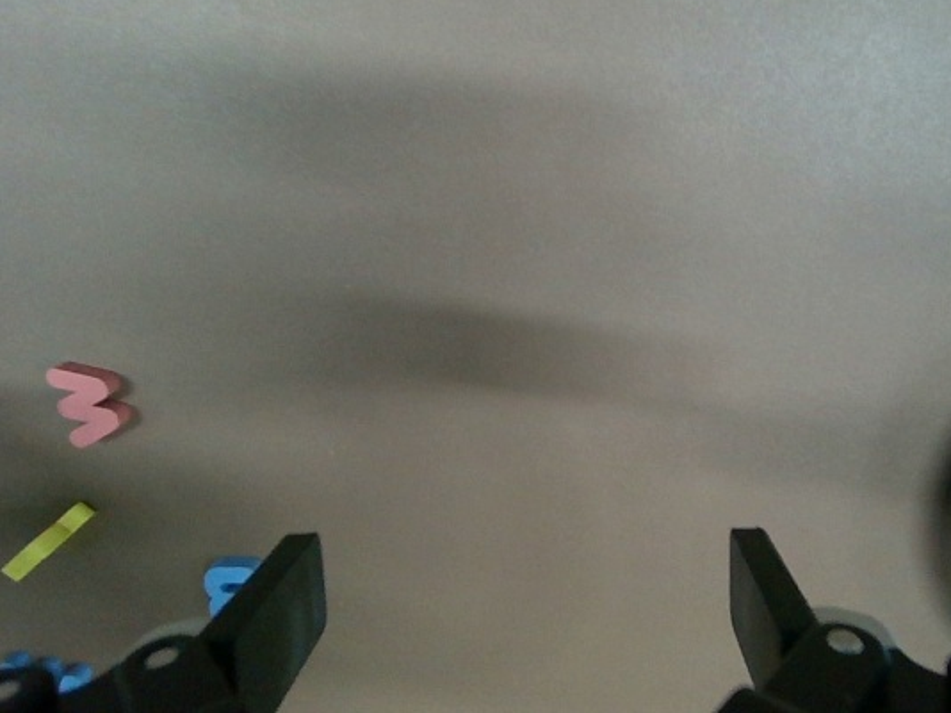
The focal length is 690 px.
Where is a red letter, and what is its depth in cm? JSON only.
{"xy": [89, 405], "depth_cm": 28.0}
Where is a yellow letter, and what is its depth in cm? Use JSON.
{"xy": [48, 539], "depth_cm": 29.1}
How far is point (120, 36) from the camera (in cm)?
24.7
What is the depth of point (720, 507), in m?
0.287
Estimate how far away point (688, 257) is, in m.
0.259
